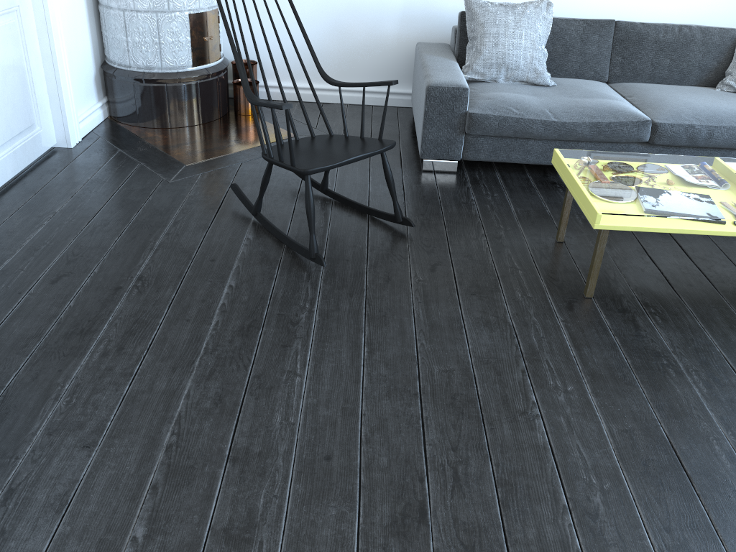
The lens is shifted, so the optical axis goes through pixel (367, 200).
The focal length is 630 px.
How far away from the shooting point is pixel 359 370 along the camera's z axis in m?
1.98

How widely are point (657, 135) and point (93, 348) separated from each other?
2794mm

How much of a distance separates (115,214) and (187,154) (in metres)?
0.74

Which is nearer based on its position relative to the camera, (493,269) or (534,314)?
(534,314)

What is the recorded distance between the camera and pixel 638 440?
178 cm

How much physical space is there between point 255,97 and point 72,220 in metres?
0.98

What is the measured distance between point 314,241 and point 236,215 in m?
0.55

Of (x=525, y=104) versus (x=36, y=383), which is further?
(x=525, y=104)

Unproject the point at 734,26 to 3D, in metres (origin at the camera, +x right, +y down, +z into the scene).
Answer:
(2.41, -1.14, 4.17)

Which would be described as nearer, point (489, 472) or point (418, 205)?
point (489, 472)

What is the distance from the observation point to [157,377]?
1909mm

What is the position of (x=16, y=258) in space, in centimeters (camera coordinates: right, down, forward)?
(-136, 22, 245)

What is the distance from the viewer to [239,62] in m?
2.60

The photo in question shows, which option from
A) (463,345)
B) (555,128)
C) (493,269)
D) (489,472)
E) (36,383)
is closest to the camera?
(489,472)

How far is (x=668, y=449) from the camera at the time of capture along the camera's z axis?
1.75 metres

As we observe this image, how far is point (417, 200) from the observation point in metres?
3.10

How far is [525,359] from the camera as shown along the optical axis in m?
2.07

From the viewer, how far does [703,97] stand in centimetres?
360

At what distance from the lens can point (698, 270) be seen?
2633 millimetres

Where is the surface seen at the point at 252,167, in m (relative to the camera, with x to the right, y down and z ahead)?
(-0.61, -0.18, 3.36)

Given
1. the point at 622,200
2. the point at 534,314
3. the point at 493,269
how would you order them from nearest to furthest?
the point at 534,314
the point at 493,269
the point at 622,200

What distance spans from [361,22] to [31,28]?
1.97 metres

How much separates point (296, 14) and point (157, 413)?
180 cm
